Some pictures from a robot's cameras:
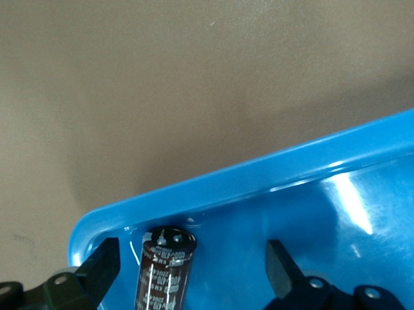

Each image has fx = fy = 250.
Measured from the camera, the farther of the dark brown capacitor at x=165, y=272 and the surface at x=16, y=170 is the surface at x=16, y=170.
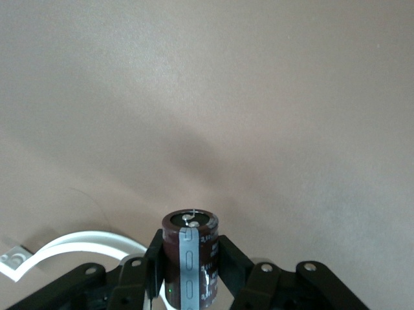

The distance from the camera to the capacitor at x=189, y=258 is 4.9 inches.
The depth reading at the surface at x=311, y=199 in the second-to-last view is 5.1 inches.
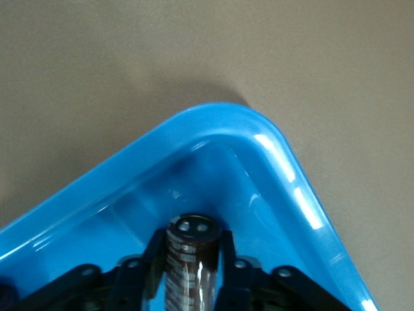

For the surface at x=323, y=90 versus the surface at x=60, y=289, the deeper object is the surface at x=323, y=90.
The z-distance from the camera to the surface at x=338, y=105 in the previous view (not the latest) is 8.0 inches.
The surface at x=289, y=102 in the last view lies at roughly 5.4 inches from the camera.
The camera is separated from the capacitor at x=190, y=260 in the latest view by 5.2 inches.
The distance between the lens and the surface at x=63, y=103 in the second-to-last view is 8.4 inches.
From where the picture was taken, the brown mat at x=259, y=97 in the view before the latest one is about 8.1 inches away.
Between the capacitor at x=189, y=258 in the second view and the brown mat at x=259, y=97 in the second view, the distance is 5.4 inches.
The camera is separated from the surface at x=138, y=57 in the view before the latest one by 8.1 inches.
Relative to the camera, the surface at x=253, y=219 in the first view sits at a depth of 5.5 inches.
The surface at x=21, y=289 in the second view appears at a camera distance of 9.6 inches.
